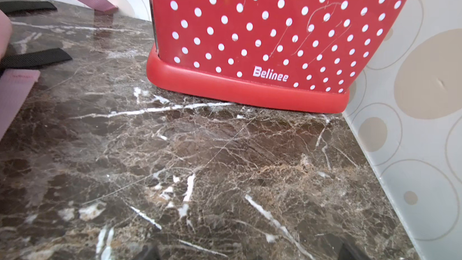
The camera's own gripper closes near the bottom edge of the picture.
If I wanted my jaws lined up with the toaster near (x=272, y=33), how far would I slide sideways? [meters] I'd say 0.021 m to the right.
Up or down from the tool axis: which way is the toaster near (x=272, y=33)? Shift up.
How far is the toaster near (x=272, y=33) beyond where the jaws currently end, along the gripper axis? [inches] 6.0 in from the fingertips.
